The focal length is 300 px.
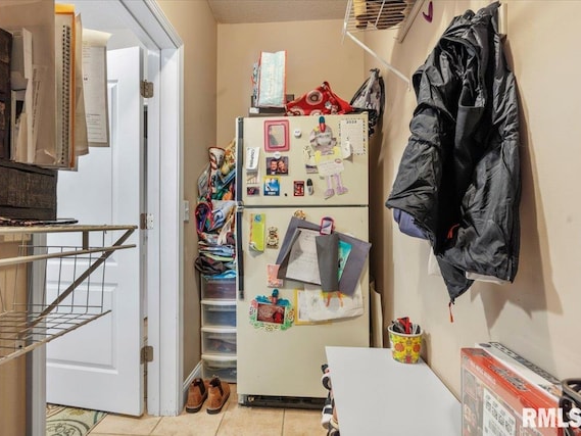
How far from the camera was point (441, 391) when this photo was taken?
106 cm

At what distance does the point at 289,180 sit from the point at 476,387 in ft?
4.30

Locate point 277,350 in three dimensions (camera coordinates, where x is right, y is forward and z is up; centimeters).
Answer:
(-8, 178, -78)

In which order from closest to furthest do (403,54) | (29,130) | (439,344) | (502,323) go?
(29,130)
(502,323)
(439,344)
(403,54)

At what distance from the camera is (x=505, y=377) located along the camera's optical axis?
65cm

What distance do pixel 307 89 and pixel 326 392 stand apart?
7.51 feet

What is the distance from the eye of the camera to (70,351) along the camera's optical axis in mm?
1752

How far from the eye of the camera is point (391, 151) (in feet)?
5.67

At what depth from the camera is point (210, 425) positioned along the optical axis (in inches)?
65.4

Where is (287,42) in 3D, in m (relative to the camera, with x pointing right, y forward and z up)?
(-0.03, 2.61, 1.51)

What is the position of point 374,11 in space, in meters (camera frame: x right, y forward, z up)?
(0.37, 1.37, 0.92)

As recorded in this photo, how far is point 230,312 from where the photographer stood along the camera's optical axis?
6.96 ft

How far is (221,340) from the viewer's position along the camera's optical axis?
6.93 ft

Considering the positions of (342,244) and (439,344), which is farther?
(342,244)

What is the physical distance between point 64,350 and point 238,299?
1.07 meters

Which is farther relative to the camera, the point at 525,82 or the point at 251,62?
the point at 251,62

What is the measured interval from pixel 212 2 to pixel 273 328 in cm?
243

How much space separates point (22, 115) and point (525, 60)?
3.80 ft

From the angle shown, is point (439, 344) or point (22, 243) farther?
point (439, 344)

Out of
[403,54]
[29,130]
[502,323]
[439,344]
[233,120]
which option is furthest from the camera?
[233,120]

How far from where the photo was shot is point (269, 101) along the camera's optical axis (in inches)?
78.1

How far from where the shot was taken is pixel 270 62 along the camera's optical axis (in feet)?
6.84

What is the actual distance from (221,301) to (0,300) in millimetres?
1337
